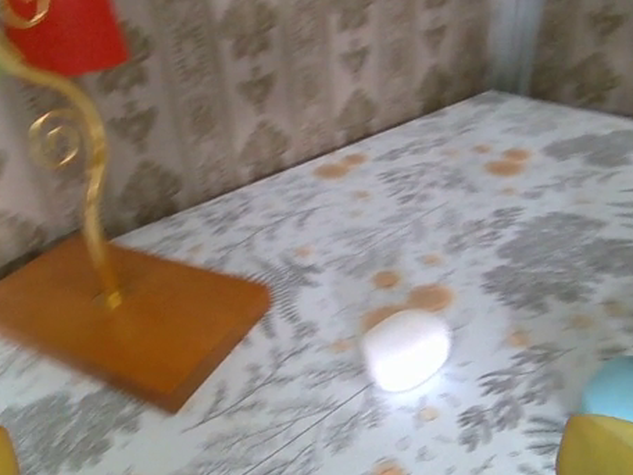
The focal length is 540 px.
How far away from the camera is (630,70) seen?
0.71m

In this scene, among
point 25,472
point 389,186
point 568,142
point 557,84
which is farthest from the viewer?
point 557,84

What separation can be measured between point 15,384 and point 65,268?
0.11 m

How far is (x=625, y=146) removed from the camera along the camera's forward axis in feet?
2.01

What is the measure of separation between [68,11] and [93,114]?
0.08m

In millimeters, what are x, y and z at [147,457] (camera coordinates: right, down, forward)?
(-95, 123, 293)

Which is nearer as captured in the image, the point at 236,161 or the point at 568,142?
the point at 236,161

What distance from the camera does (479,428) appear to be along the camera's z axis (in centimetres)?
30.2

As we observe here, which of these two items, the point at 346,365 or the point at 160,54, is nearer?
the point at 346,365

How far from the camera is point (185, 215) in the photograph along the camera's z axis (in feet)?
1.77

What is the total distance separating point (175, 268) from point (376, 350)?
0.18 metres

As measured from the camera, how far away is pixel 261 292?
15.51 inches

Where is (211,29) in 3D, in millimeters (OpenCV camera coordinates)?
(-102, -201, 520)

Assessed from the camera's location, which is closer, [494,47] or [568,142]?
[568,142]

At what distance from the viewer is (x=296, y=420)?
0.31 meters

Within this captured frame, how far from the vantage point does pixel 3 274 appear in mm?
470

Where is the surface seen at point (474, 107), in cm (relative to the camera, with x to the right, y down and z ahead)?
(21.2, -17.5, 75.3)

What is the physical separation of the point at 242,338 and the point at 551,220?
0.968ft

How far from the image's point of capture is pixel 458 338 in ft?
1.20

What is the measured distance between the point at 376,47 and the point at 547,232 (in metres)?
0.32

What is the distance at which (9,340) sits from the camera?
15.09 inches

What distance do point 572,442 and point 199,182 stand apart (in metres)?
0.52

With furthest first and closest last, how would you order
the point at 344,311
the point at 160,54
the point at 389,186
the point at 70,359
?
the point at 389,186 > the point at 160,54 > the point at 344,311 > the point at 70,359
